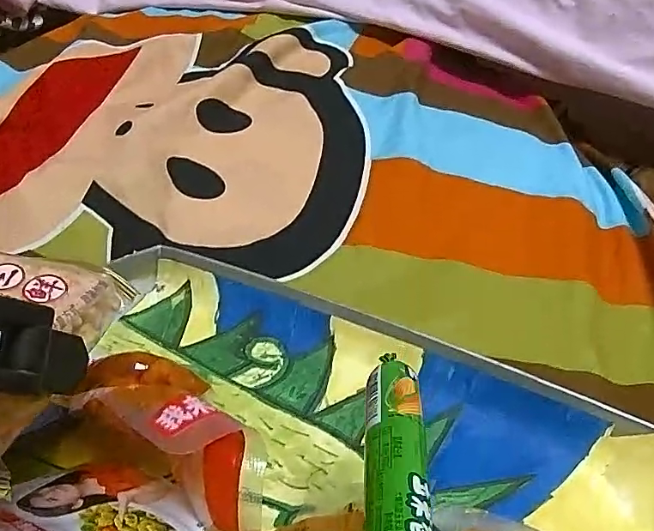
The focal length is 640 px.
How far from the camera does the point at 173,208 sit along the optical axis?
42.8 cm

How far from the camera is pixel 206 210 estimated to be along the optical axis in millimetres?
434

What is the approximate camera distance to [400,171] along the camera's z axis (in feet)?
1.564

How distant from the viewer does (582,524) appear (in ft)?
0.799

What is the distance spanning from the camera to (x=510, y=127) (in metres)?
0.534

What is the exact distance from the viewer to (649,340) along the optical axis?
0.384 meters

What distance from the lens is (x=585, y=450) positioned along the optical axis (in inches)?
10.83

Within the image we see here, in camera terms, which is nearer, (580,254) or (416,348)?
(416,348)

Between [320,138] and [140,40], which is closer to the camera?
[320,138]

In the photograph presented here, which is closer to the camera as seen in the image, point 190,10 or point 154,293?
point 154,293

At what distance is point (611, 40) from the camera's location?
550 mm

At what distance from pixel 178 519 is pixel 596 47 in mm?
554

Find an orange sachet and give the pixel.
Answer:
(185, 445)

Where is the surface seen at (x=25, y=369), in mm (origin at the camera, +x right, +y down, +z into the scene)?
(-70, 21, 135)

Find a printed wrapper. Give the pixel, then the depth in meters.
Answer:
(396, 488), 0.142 meters

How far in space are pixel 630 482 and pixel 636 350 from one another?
0.461 feet

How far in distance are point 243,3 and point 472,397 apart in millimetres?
498

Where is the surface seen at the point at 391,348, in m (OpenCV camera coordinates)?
(0.033, 0.042, 0.325)

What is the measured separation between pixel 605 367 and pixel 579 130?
1.157ft
